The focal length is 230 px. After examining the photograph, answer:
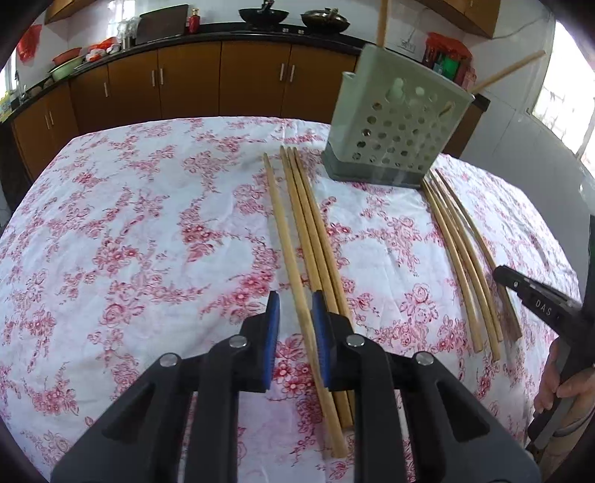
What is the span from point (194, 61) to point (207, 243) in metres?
1.268

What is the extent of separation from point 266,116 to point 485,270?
4.338ft

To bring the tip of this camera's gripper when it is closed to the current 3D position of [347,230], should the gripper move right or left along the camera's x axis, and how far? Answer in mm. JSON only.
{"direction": "right", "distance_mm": 41}

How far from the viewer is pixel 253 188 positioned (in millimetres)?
195

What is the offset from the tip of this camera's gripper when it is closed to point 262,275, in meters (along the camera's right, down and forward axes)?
(-0.021, -0.014, 0.013)

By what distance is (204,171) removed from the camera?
0.656ft

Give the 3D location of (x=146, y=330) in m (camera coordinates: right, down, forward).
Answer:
(-0.088, 0.052, 0.106)

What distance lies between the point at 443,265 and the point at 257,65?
4.142ft

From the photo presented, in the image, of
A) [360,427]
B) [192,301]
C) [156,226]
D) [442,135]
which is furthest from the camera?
[442,135]

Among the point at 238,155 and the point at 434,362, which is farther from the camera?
the point at 238,155

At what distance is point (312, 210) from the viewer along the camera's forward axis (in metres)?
0.184

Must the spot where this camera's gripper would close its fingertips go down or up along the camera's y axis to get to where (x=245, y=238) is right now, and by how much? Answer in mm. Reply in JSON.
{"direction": "up", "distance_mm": 38}

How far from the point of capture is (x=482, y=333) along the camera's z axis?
0.450 ft

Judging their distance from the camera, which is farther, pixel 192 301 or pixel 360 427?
pixel 192 301

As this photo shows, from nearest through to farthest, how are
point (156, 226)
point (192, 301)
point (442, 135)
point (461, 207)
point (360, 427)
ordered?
point (360, 427)
point (192, 301)
point (156, 226)
point (442, 135)
point (461, 207)

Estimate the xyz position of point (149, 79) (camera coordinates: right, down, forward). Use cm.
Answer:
(-82.5, -91.8, 83.1)

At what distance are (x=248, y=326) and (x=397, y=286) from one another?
11.8cm

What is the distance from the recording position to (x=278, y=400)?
0.098 meters

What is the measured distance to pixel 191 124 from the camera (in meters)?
0.261

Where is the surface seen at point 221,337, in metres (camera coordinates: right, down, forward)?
(-0.042, 0.053, 0.115)

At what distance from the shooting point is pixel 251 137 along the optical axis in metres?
0.253

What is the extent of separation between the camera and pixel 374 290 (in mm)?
150

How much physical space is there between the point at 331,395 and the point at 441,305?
0.112 meters

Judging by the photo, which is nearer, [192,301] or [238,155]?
[192,301]

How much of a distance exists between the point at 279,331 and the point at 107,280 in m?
0.124

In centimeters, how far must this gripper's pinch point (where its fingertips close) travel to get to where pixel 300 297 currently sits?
0.8

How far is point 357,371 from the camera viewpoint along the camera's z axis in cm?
6.1
